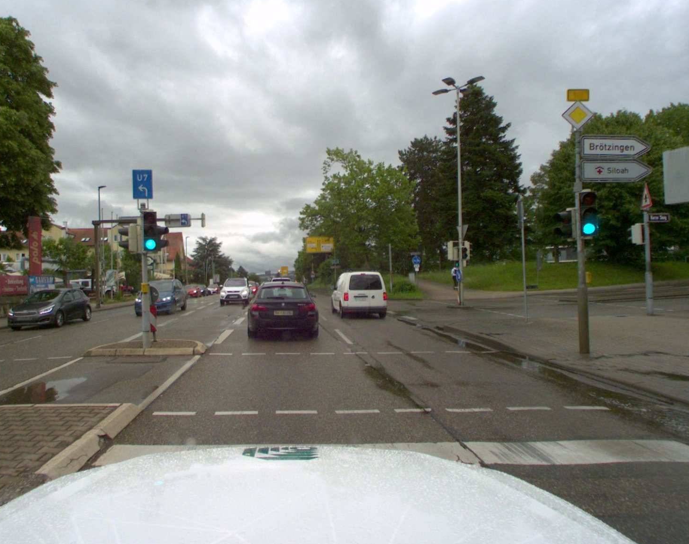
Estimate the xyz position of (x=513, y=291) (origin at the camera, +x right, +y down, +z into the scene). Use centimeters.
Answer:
(1198, 139, 3600)

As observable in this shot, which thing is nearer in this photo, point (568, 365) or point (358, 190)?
point (568, 365)

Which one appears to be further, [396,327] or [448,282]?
[448,282]

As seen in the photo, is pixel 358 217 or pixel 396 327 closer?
pixel 396 327

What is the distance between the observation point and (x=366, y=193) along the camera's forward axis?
39762 mm

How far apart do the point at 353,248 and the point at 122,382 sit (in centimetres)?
4235

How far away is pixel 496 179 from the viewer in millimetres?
48871

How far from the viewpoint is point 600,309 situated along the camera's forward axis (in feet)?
59.1

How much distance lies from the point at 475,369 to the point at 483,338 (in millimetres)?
3865

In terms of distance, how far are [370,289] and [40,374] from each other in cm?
1179

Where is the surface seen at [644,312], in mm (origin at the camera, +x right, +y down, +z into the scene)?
(9188, 1266, 16064)

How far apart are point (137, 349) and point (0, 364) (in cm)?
255

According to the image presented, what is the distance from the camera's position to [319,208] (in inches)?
1693

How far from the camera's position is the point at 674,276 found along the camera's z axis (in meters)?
44.9

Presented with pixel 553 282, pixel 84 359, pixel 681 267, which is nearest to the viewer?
pixel 84 359

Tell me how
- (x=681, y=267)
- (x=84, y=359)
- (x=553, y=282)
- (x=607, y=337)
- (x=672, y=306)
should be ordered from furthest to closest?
1. (x=681, y=267)
2. (x=553, y=282)
3. (x=672, y=306)
4. (x=607, y=337)
5. (x=84, y=359)

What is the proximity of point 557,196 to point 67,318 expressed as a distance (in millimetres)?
41641

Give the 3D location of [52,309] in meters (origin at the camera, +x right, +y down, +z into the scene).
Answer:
(-10.94, 1.38, 15.52)

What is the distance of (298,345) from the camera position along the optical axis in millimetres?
10499

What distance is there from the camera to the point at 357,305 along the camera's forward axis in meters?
17.0

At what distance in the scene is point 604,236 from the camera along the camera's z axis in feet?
138

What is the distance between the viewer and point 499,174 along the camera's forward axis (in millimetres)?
49869

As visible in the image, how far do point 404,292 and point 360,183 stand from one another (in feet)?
37.5
